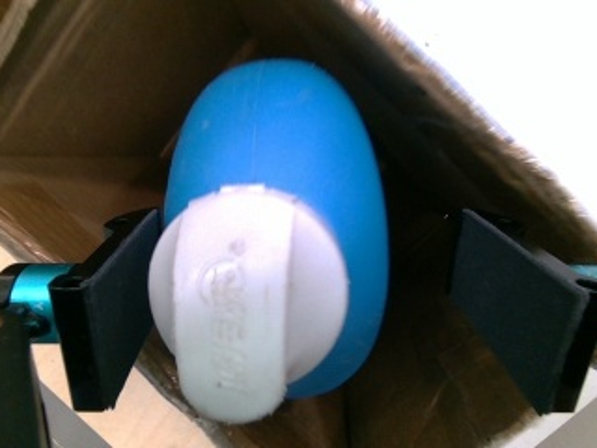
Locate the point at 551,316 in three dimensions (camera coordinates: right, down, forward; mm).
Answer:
(44, 16, 74)

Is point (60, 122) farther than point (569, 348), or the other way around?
point (60, 122)

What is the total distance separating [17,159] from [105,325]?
0.283 feet

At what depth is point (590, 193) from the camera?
24.4 cm

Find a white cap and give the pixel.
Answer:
(250, 290)

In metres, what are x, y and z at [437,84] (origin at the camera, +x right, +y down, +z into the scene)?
(0.028, -0.029, 0.085)

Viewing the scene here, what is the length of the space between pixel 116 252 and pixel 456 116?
0.249 feet

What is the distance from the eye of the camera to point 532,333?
0.258ft

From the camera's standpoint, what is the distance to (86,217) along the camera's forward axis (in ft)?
0.435

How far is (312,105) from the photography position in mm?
99

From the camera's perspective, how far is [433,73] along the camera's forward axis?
8.4 cm

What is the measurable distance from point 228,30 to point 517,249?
17.6cm

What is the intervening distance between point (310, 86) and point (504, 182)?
0.052 m

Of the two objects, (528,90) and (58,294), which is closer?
(58,294)

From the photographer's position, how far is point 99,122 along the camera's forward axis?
15.7 cm

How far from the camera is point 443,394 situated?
0.132m

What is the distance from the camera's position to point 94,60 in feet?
0.413

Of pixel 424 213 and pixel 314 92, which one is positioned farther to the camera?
pixel 424 213

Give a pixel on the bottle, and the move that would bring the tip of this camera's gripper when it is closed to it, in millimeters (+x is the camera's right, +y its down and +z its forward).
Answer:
[288,139], offset (-5, -27, -23)
